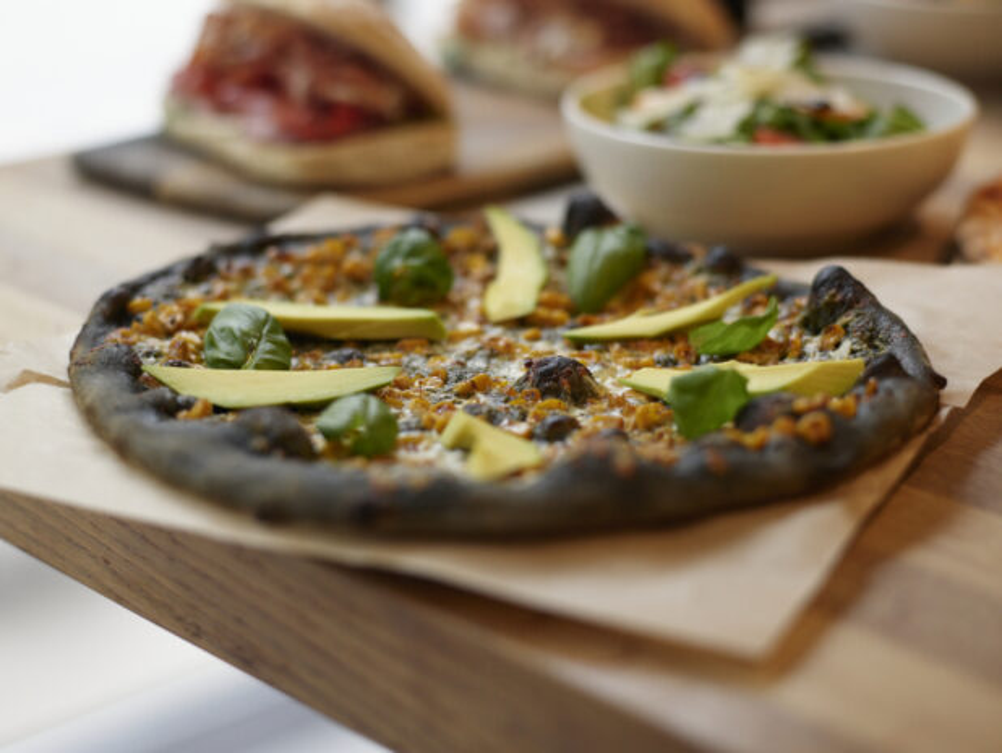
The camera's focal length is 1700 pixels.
Now find how far the white ceramic bowl located at <772, 174> is from the wooden serving board located at <479, 172>. (in mm)
=> 232
Along the viewing direction, how far away is the white ceramic bowl located at <772, 174>, in mm?
=> 746
Checking: how far is the avocado slice located at <269, 383> from my camera right now, in mm?
=> 584
Find the depth of point <918, 570>. (in mm)
=> 533
Compared with point <678, 434>, is the side salad located at <749, 98> farther from the camera? (Y/N)
=> Y
Tell me if the pizza located at <498, 377> is nearer to the camera than 1000 mm. (Y/N)
=> Y
